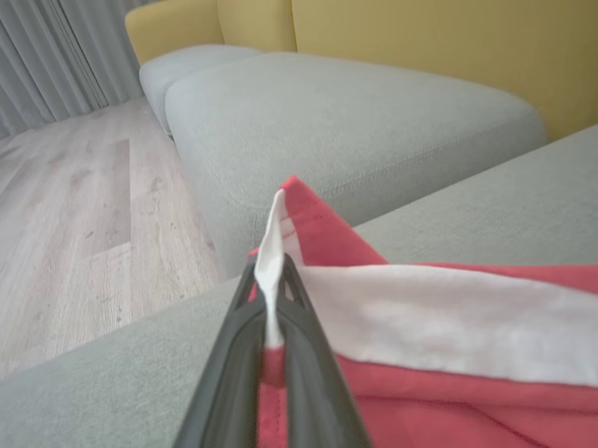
Operator: Could you estimate how far the yellow backrest located at (461, 49) is from the camera in inches? Leave out the unit.
Robot: 26.4
Operator: does the camera sit more than 25in from the spot at pixel (149, 229)
Write 1 for yes and 0 for no.
Robot: 1
Operator: whether the spot at pixel (170, 70) is farther from the viewer than the spot at pixel (231, 135)
Write 1 for yes and 0 for no.
Robot: 1
Operator: What depth does the camera see the spot at pixel (32, 224) at in inches? Leave out the unit.
Robot: 44.6
